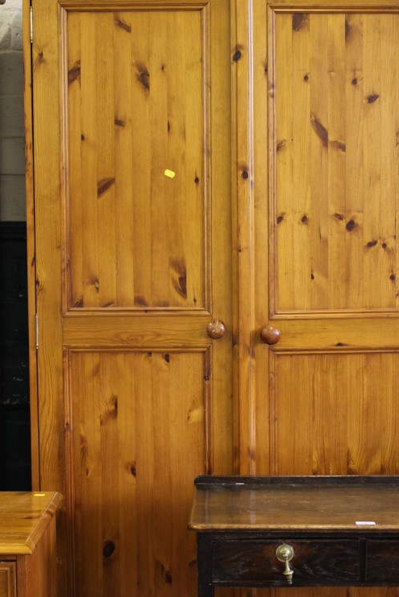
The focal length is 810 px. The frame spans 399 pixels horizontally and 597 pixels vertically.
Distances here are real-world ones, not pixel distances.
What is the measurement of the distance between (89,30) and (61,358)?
92 cm

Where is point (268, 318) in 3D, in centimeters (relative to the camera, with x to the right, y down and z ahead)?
(19, 6, 230)

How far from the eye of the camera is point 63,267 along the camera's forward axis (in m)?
2.30

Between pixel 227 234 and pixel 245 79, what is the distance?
430mm

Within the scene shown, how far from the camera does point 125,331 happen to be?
2312 mm

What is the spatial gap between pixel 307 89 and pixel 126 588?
1510mm

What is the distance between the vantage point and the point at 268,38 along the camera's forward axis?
88.5 inches

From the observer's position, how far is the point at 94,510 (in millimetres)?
2353

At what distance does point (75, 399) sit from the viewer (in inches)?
92.0

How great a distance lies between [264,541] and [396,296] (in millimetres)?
790

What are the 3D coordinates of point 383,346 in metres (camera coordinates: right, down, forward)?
(0.52, 0.14, 2.31)

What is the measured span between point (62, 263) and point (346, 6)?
1.06 meters

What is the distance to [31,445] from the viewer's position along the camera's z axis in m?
2.34

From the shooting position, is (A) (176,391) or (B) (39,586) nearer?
(B) (39,586)

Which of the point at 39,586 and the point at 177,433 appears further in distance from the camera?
the point at 177,433

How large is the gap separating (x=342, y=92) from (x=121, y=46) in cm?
63

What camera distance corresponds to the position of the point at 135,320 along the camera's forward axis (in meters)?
2.31

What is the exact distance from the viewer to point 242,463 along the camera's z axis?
231 centimetres

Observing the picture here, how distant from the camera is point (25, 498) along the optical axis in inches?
84.6

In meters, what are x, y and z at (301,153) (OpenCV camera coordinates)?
(0.29, -0.41, 2.27)

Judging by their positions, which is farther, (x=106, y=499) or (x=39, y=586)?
(x=106, y=499)
